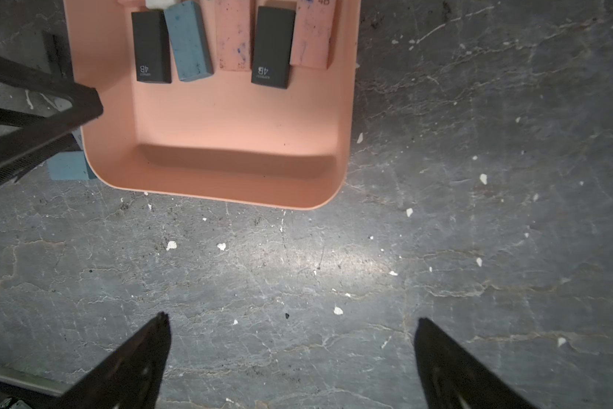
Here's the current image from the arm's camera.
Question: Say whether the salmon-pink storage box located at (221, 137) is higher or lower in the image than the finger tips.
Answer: The salmon-pink storage box located at (221, 137) is higher in the image.

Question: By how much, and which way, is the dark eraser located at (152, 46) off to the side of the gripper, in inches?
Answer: Looks like 4.3 in to the left.

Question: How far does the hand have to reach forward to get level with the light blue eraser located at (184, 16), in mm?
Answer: 143 mm from the fingertips.

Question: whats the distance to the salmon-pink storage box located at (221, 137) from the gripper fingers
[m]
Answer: About 0.150 m straight-line.

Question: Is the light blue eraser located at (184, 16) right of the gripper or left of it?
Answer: Easy: left.

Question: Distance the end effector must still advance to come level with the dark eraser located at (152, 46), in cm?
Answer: That'd be 14.6 cm.

